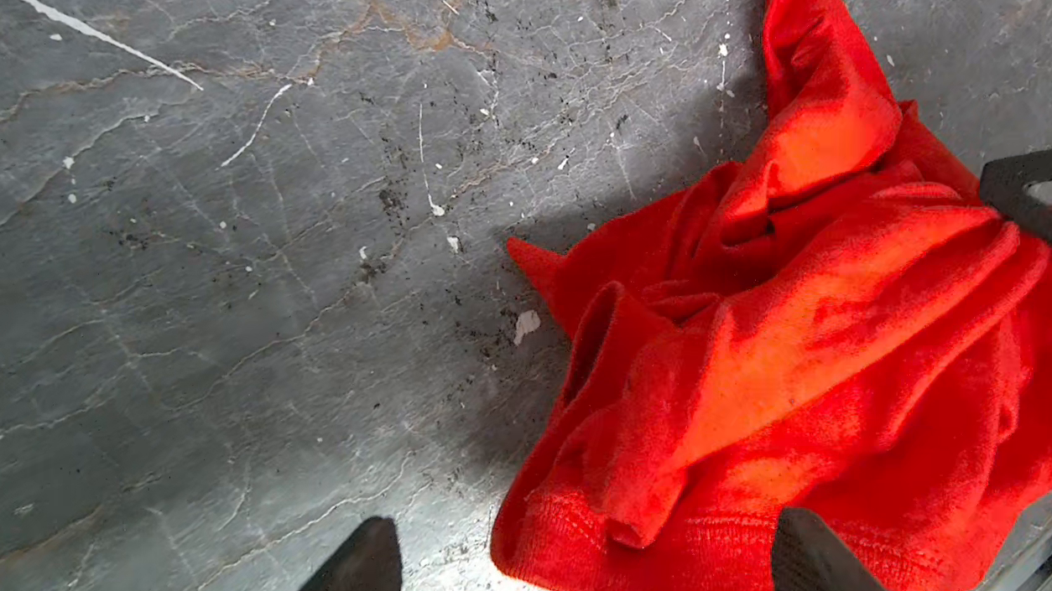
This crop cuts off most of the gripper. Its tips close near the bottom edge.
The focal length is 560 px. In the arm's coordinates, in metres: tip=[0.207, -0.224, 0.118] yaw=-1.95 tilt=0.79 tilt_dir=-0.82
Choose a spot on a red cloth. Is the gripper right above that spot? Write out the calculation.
Red cloth: at (839, 350)
Where the gripper would land: (455, 469)
Gap right in the image ≈ 0.093 m
Gap up in the image ≈ 0.036 m
Image right, in the arm's axes = (cos(yaw), sin(yaw)) = (cos(-1.95), sin(-1.95)) = (-0.370, -0.929)
Image up, in the arm's axes = (-sin(yaw), cos(yaw)) = (0.929, -0.370)
Move = gap right × image right + gap up × image up = 0.093 × (-0.370, -0.929) + 0.036 × (0.929, -0.370) = (-0.001, -0.100) m
Target = tip + move = (0.207, -0.224) + (-0.001, -0.100) = (0.206, -0.324) m
Distance to move = √((-0.001)² + (-0.100)²) = 0.100 m
Lined up (within 0.02 m)? 0.100 ≥ 0.02, so no
